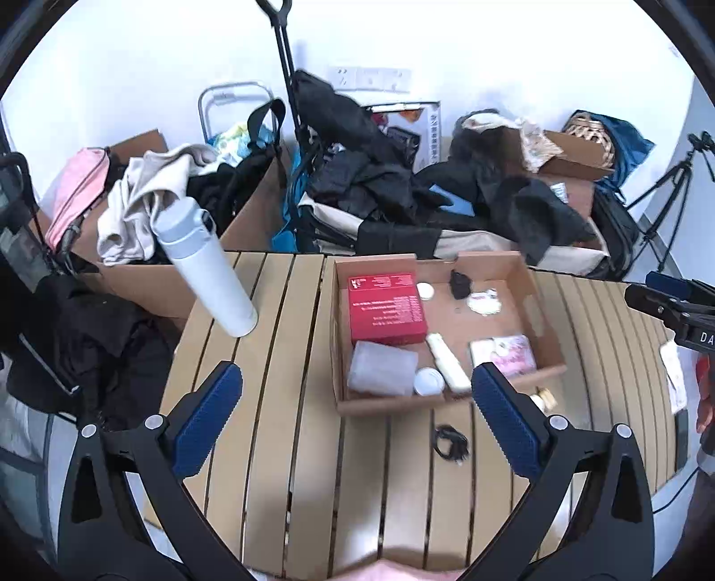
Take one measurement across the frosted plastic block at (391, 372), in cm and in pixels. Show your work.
Real size ≈ 8.0 cm
Edge pixels: (350, 364), (414, 377)
Size in the image = √((414 − 350)² + (377 − 364)²) = 65 px
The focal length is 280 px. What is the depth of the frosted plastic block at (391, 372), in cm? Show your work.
Depth = focal length × real size ÷ size in the image = 280 × 8.0 ÷ 65 = 34.5 cm
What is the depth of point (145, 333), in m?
0.520
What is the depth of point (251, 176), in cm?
56.6
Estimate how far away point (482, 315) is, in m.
0.405
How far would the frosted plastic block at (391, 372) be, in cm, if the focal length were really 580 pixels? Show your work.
Depth = focal length × real size ÷ size in the image = 580 × 8.0 ÷ 65 = 71.4 cm
